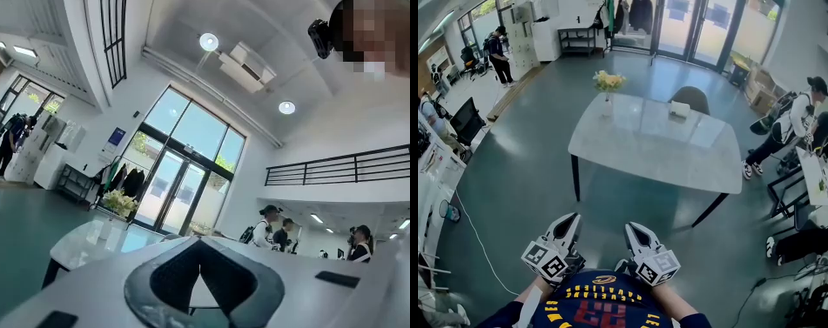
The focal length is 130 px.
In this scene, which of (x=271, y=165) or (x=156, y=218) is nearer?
(x=156, y=218)

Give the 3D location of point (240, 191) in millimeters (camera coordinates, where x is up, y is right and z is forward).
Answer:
(-942, 1262, 4474)

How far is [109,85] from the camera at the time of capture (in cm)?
250.5

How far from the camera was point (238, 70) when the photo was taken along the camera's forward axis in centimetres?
356.3

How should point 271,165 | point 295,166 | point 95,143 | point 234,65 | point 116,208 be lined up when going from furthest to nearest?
point 271,165 > point 295,166 > point 234,65 > point 95,143 > point 116,208

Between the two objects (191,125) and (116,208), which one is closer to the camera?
(116,208)

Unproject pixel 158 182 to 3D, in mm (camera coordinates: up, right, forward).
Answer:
(-526, -1375, 3663)

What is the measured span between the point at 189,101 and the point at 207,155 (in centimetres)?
209.7

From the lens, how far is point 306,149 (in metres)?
4.023

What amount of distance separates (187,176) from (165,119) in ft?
6.538

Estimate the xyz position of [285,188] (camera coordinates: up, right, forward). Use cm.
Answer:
(-79.9, 277.6, 405.3)

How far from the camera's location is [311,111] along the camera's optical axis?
4.314 m

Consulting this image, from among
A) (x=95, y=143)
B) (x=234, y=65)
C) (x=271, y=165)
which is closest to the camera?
(x=95, y=143)

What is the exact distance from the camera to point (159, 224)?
345.0cm

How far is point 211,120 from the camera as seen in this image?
4.808m

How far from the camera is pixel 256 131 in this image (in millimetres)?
5197

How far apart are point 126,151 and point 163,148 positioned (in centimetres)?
106.6

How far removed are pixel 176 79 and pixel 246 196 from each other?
4826 millimetres

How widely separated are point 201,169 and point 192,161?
393mm

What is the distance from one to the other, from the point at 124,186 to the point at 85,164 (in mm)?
1197

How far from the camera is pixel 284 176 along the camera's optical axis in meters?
4.369

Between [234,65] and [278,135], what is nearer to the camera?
[234,65]

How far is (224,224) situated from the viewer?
3.984 m
